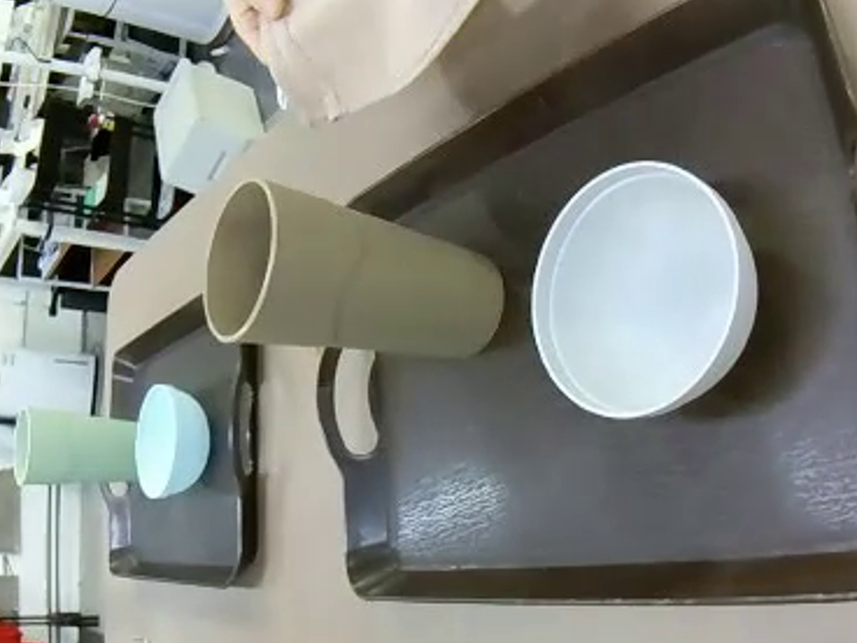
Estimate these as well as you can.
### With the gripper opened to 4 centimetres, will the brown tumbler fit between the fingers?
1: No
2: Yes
1

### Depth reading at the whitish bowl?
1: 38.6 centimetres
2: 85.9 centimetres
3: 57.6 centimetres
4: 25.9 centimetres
1

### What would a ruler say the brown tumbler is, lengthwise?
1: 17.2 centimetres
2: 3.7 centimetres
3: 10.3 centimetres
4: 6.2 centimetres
1

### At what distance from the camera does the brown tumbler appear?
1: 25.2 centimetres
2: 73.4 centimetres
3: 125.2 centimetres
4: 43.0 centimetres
4

